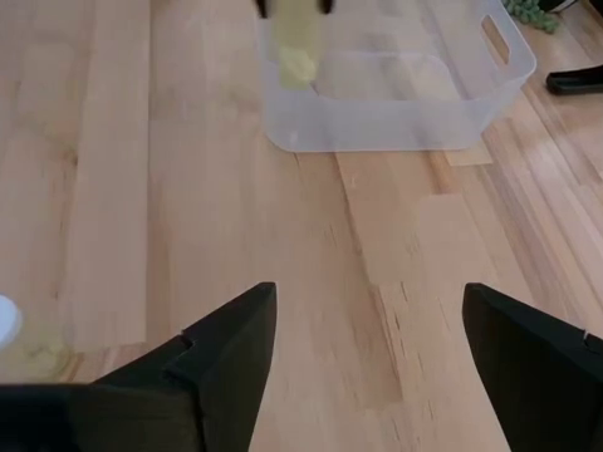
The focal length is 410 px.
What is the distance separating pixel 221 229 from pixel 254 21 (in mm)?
236

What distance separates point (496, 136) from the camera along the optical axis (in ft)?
1.144

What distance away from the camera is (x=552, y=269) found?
282mm

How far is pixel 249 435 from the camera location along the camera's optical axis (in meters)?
0.086

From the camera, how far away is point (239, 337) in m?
0.076

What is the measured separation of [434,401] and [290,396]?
83 mm

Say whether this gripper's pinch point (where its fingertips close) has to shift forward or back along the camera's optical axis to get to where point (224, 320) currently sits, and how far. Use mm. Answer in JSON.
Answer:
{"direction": "back", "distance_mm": 27}

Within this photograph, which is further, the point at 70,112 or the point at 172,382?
the point at 70,112

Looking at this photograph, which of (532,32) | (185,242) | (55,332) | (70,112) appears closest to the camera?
(55,332)

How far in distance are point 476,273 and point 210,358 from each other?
25.0cm

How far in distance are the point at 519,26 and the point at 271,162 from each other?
13.89 inches

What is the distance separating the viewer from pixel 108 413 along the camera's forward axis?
4.1cm

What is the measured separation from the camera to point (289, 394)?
8.95 inches

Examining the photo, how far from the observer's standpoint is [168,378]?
0.197 ft

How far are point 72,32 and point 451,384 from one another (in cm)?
41.3

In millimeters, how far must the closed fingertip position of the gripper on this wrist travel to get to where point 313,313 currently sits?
150

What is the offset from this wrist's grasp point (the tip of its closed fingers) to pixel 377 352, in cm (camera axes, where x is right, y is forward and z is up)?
(2.6, 13.5, -5.7)

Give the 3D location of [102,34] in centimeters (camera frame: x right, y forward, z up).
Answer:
(-17.4, 37.3, 16.8)

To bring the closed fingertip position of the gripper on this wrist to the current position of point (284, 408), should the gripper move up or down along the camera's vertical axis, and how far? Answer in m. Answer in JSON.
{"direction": "down", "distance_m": 0.081}

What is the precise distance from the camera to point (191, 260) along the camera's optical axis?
26.6cm

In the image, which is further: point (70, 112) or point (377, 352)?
point (70, 112)

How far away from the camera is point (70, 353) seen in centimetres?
23.2

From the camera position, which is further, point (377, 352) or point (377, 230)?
point (377, 230)

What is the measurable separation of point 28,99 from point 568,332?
37.8 cm

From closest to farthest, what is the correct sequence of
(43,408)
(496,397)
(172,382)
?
1. (43,408)
2. (172,382)
3. (496,397)

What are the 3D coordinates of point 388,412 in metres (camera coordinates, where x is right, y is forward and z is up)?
(0.050, 0.225, -0.105)

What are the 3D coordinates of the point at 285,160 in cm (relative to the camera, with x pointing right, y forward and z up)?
(-1.1, 31.4, 5.0)
